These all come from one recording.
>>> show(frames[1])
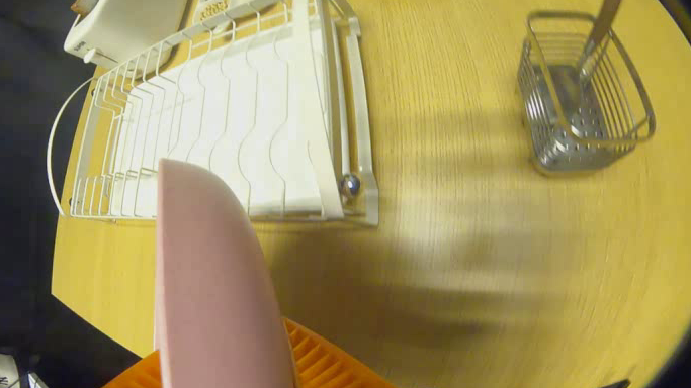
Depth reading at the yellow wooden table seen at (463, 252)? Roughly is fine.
24 cm.

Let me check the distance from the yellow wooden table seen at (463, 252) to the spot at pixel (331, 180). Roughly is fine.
Approximately 13 cm.

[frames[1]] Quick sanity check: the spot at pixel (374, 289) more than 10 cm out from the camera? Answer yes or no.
yes

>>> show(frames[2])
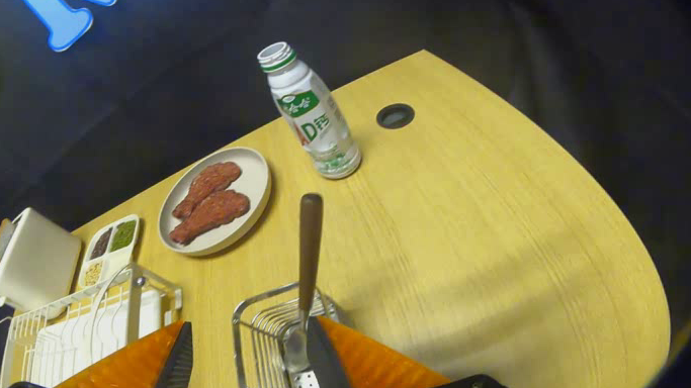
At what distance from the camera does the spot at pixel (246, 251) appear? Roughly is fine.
It's 39 cm away.

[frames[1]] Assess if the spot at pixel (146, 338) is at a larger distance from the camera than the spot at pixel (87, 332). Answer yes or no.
no

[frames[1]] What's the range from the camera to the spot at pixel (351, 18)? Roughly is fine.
32 cm, roughly.

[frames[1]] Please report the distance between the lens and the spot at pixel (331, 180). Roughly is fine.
About 19 cm.

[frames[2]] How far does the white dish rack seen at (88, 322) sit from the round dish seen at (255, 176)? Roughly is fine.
That's roughly 38 cm.

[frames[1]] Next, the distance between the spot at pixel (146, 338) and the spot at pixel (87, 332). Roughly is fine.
That's roughly 82 cm.

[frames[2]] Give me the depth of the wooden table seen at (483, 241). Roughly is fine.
Its depth is about 30 cm.

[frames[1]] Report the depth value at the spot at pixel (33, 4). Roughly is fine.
42 cm.

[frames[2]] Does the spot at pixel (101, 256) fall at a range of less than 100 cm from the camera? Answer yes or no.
yes

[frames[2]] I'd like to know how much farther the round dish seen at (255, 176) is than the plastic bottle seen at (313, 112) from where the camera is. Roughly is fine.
Around 14 cm deeper.

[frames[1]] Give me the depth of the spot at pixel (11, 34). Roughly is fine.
About 45 cm from the camera.

